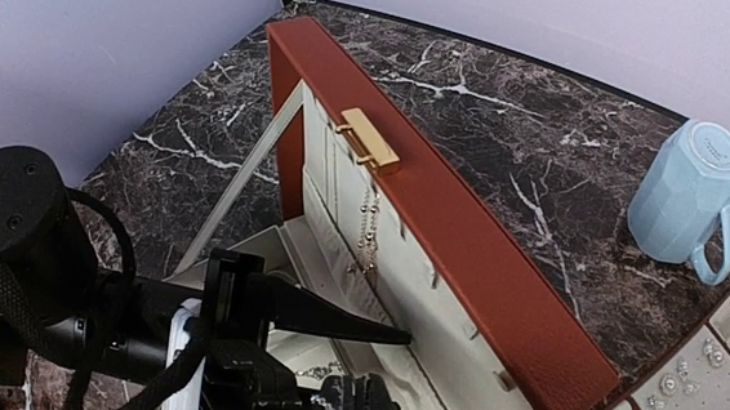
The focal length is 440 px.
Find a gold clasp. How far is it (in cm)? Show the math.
Location: (370, 147)
Edge pixels: (354, 153), (380, 133)
Size in pixels = √((380 − 354)² + (153 − 133)²) = 33 px
Real size ≈ 1.1 cm
Depth = focal length × real size ÷ size in pixels = 440 × 1.1 ÷ 33 = 14.7 cm
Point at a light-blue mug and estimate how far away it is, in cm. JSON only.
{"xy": [686, 196], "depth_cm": 25.9}
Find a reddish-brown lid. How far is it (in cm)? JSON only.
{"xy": [557, 366], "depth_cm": 10.2}
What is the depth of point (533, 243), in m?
0.36
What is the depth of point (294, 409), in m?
0.11
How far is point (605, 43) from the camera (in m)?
0.44
